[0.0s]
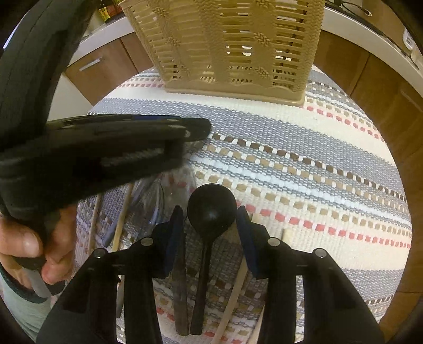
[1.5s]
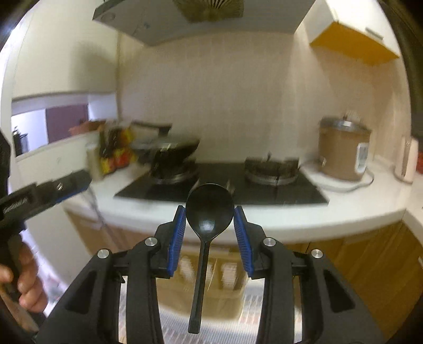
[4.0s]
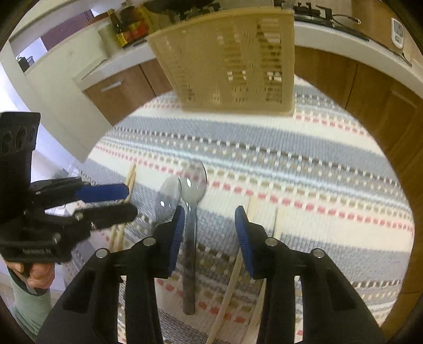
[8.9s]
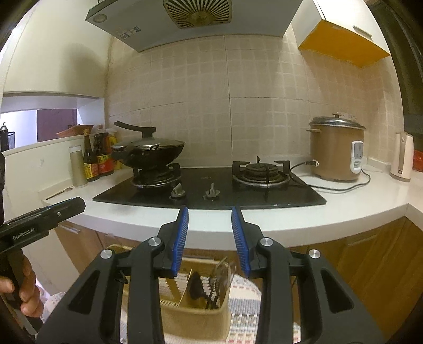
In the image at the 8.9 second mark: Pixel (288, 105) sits 75.8 cm from the camera.
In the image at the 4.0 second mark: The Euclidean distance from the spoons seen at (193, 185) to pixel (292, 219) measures 11.6 cm.
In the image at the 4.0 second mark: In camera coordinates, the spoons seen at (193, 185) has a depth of 19.0 cm.
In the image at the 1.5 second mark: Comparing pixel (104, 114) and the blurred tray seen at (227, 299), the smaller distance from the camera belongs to the blurred tray seen at (227, 299).
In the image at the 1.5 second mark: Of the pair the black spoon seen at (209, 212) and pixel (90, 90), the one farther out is pixel (90, 90).
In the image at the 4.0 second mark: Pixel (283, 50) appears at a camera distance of 12.5 cm.
